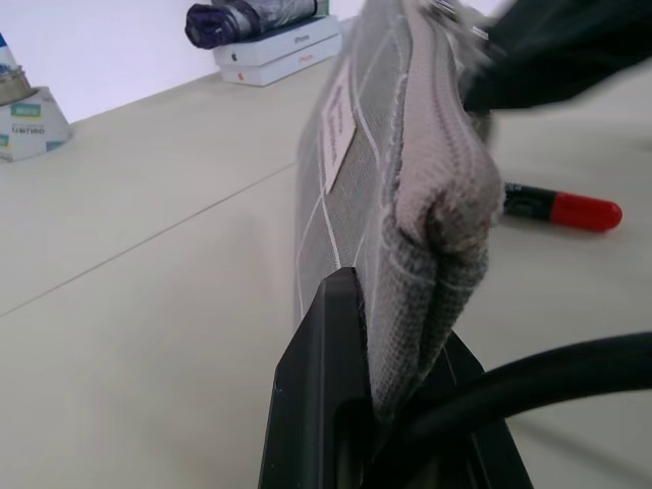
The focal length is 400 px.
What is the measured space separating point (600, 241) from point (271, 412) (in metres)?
0.21

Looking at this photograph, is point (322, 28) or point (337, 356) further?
point (322, 28)

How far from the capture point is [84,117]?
1.819 ft

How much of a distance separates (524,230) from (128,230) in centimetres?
26.1

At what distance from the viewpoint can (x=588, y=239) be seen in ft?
0.68

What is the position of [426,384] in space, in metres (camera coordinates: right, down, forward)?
(0.015, 0.021, 0.061)

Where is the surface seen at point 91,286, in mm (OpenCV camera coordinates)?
(-143, 25, 243)

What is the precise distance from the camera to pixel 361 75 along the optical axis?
0.13 m

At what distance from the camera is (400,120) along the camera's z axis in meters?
0.07

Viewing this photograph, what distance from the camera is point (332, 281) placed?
79 mm

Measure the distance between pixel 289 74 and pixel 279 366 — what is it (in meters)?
0.56

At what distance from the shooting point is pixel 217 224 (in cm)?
27.8

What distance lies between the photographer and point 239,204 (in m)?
0.30

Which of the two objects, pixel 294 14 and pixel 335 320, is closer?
pixel 335 320

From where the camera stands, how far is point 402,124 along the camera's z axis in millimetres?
73

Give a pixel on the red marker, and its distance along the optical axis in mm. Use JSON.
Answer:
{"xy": [560, 207], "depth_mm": 218}

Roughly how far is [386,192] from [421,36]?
62 millimetres

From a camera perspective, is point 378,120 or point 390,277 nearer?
point 390,277
